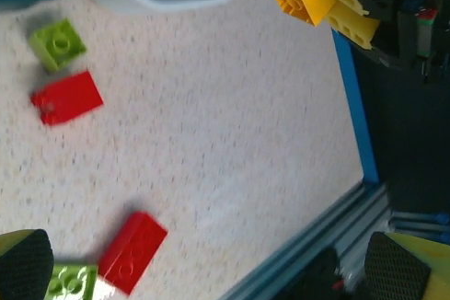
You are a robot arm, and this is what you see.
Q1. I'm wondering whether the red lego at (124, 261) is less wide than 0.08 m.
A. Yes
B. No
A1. A.

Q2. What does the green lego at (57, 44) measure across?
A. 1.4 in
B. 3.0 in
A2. A.

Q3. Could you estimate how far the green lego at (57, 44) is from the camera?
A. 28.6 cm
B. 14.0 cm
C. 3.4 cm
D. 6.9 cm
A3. A.

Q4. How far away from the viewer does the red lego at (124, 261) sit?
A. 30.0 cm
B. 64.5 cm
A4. A.

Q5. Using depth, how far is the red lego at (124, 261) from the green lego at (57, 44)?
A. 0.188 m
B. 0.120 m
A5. A.

